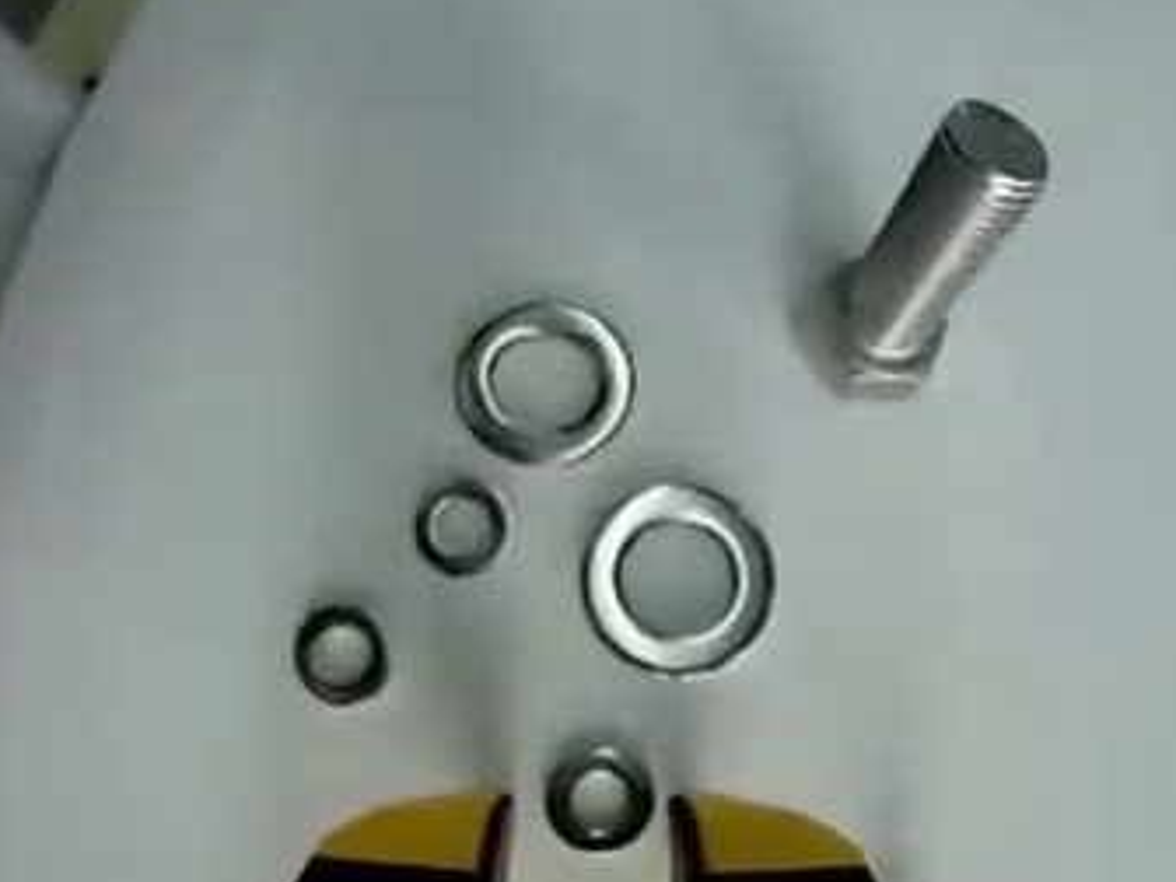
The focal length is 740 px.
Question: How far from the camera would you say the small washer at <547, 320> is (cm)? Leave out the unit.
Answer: 15.4

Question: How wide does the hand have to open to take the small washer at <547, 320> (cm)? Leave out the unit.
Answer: 3.6

